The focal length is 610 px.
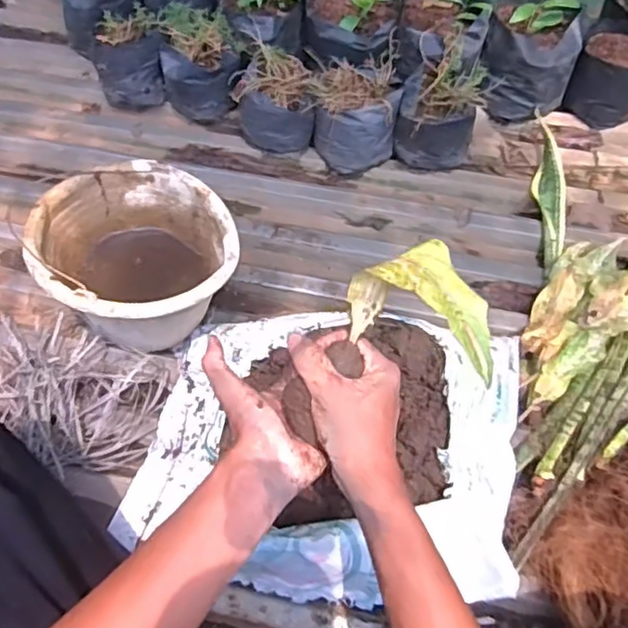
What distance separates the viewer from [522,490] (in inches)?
30.42

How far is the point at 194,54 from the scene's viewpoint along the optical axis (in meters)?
0.953

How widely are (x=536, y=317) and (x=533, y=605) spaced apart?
347mm

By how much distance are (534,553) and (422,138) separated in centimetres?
56.9

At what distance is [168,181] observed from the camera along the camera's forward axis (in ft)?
2.512

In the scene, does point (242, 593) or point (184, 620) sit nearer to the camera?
point (184, 620)

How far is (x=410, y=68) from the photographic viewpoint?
946 millimetres

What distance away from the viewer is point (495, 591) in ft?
2.218

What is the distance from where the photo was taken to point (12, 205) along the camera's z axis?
3.075ft

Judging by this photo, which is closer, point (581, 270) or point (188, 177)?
point (188, 177)

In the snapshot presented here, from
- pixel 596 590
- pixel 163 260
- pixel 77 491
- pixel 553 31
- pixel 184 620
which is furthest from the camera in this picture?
pixel 553 31

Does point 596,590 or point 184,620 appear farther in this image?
point 596,590

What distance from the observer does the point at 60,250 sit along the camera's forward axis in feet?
2.545

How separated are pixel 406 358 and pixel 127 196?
413mm

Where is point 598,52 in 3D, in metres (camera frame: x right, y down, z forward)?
(0.464, -0.437, 1.019)

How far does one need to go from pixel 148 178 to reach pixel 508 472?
0.555 metres

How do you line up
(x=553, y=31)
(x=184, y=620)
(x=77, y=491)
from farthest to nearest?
(x=553, y=31) → (x=77, y=491) → (x=184, y=620)

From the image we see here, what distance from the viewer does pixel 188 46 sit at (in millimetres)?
948

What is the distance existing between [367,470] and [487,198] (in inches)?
26.03

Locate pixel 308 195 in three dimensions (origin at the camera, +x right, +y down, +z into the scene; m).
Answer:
(-0.012, -0.189, 0.947)

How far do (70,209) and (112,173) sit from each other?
0.073 meters

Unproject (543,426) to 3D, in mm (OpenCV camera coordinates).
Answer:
(275, 131, 795)

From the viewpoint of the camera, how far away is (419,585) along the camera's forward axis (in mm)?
421
